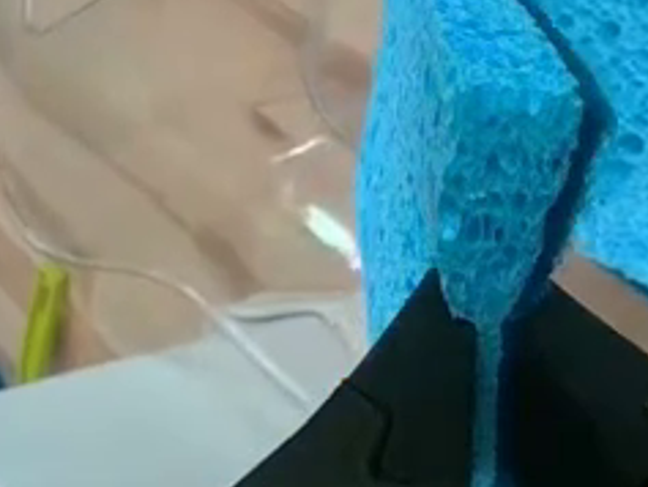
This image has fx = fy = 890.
> Please verify whether the lens is less than 15cm from the blue sponge located at (x=474, y=143). Answer yes or no.
yes
> Please verify whether the lens is less than 13cm from the spot at (x=433, y=485). Answer yes or no.
yes
> Please verify whether the lens is less than 40cm from the spot at (x=91, y=337). Answer yes or no.
no
> Please verify whether the lens is less than 20cm from the spot at (x=66, y=253). Answer yes or no.
no
> Please verify whether the lens is less than 3cm from the spot at (x=397, y=392). Answer yes or no.
no
